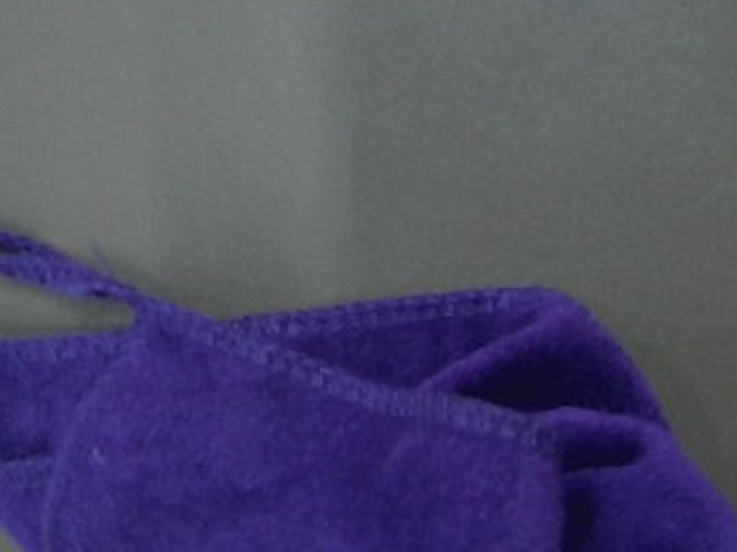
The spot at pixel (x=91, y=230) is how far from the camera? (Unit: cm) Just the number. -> 22.5
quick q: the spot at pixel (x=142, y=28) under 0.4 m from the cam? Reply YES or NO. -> YES
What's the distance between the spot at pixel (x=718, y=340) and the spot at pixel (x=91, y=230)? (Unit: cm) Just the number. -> 13.6
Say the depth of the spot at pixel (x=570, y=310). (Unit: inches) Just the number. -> 7.7
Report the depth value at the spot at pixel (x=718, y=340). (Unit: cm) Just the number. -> 19.8
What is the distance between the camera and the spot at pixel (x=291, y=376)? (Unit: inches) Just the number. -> 8.0
